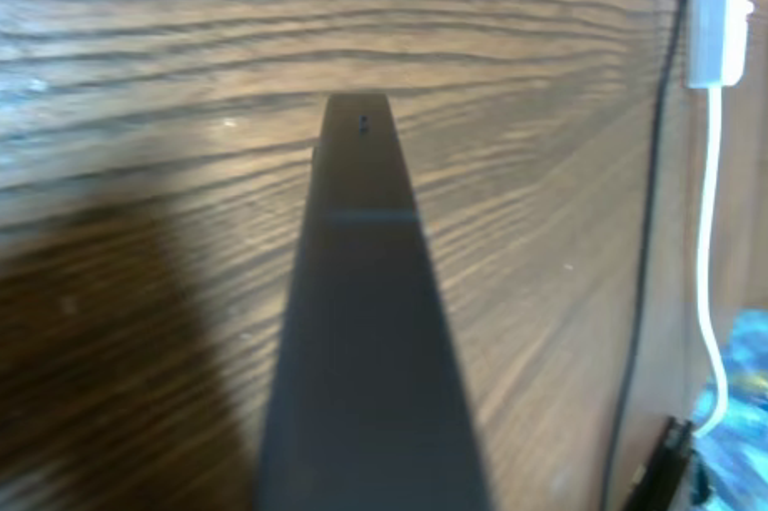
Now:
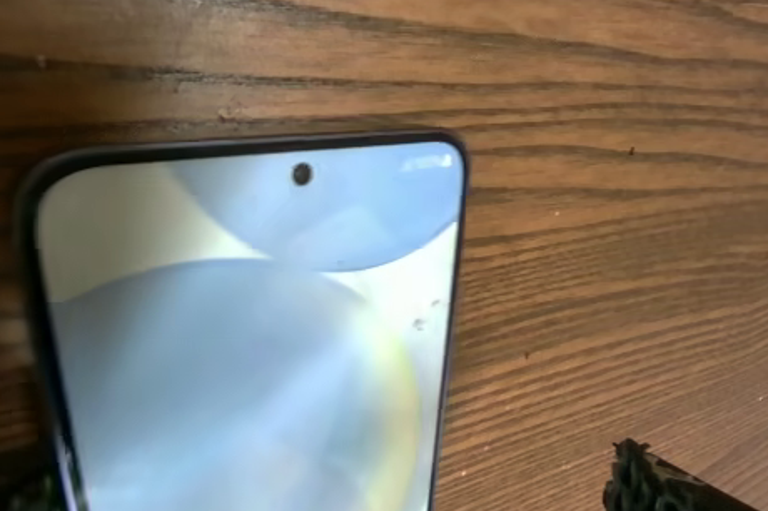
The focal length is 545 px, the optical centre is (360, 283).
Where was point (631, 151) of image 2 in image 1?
[403, 52]
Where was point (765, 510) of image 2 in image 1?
[602, 366]
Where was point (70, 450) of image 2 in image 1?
moved
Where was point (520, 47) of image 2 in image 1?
out of view
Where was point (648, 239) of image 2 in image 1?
[440, 132]
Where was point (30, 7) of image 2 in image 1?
out of view
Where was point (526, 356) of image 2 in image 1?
hidden
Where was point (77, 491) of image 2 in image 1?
moved
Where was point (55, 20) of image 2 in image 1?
out of view
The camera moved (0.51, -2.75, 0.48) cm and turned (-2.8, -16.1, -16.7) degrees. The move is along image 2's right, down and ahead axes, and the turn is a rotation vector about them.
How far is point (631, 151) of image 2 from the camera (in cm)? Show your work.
Match in image 1: (403, 52)
Lens distortion: small
Without the rotation = (403, 52) rotated by (2.8, 16.1, 16.7) degrees = (644, 47)
Shift in y = 47 - 151 = -104 px
Pixels from centre = 47 - 283 = -236 px
Depth = (focal length × move down - pixels from centre × move ahead) / shift = (545 × (-2.75) - (-236) × 0.48) / (-104) = (-1498.75 - (-113.28)) / (-104) = -1385.47 / (-104) = 13.3 cm
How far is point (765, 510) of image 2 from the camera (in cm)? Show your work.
Match in image 1: (602, 366)
Lens distortion: small
Without the rotation = (602, 366) rotated by (2.8, 16.1, 16.7) degrees = (772, 453)
Shift in y = 453 - 510 = -57 px
Pixels from centre = 453 - 283 = 170 px
Depth = (focal length × move down - pixels from centre × move ahead) / shift = (545 × (-2.75) - 170 × 0.48) / (-57) = (-1498.75 - 81.6) / (-57) = -1580.35 / (-57) = 27.7 cm
